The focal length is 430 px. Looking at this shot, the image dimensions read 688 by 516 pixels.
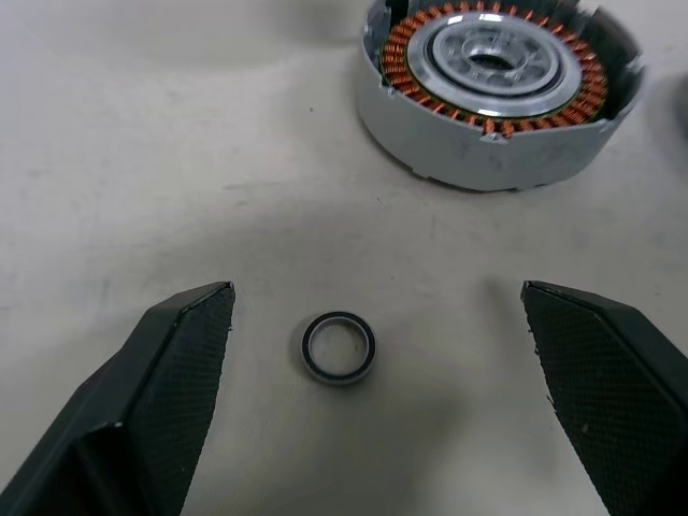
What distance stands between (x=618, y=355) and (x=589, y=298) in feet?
0.053

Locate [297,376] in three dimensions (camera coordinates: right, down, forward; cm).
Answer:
(-1.2, 3.0, 10.6)

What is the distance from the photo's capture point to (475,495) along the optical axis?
0.090m

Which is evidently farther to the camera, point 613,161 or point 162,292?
point 613,161

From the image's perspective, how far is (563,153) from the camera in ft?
0.407

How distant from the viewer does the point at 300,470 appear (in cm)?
9.5

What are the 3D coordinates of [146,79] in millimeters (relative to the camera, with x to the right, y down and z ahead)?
(-79, -72, 167)

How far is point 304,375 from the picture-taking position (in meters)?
0.106

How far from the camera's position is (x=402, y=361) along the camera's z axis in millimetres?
108

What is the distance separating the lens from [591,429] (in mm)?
74

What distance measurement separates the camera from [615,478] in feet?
0.222

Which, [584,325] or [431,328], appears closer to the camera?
[584,325]

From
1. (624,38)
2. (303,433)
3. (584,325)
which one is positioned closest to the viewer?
(584,325)

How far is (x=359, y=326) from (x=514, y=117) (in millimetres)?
79

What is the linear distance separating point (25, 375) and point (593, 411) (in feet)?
0.418

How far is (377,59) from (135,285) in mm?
108

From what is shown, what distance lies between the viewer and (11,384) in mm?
102

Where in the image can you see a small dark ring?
(339,347)
